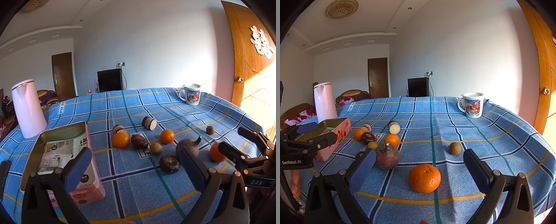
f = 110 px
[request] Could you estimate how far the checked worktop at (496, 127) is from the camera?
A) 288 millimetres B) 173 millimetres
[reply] A
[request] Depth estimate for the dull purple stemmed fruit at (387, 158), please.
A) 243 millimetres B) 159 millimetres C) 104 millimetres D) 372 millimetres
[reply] B
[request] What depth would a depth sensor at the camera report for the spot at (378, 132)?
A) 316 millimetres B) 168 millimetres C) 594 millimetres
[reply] A
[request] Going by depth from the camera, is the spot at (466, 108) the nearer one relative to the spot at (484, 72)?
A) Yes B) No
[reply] A
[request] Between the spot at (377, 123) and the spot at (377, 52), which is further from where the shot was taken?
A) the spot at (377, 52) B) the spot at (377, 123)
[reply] A
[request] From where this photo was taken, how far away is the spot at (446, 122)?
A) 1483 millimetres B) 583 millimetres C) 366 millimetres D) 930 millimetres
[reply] C
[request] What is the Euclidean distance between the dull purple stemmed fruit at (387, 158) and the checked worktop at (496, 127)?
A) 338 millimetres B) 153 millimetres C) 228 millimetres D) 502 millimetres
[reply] A
